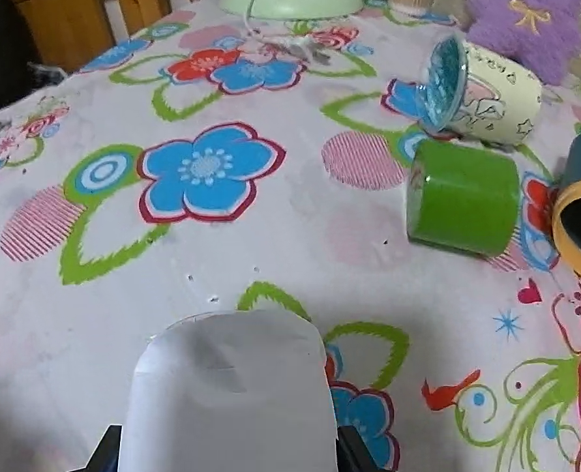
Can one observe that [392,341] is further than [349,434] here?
Yes

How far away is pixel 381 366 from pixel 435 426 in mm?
34

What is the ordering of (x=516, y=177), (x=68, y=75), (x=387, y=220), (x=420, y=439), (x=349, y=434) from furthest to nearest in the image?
(x=68, y=75)
(x=387, y=220)
(x=516, y=177)
(x=420, y=439)
(x=349, y=434)

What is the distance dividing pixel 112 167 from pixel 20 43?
79.2 centimetres

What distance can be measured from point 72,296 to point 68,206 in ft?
0.228

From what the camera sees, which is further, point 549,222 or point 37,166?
point 37,166

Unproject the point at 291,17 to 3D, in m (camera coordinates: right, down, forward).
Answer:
(0.010, -0.249, 0.406)

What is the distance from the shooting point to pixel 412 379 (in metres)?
0.154

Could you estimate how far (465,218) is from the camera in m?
0.170

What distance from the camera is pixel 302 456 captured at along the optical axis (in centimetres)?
8.0

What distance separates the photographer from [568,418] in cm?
14.2

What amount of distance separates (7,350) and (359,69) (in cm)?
32.6

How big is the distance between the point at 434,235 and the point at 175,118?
7.49 inches

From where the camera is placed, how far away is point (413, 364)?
0.520 feet

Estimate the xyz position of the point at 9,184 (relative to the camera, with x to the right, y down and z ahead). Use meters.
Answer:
(-0.196, -0.049, 0.237)

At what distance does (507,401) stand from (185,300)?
0.153 meters

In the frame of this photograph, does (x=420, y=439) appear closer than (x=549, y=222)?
Yes

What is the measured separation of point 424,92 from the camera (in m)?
0.288

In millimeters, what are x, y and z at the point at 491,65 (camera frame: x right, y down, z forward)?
(129, -116, 219)

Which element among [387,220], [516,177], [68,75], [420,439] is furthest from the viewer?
[68,75]

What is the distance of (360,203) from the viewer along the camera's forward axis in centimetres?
21.7

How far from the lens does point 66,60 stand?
0.769 m

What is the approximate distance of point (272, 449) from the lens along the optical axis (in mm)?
78
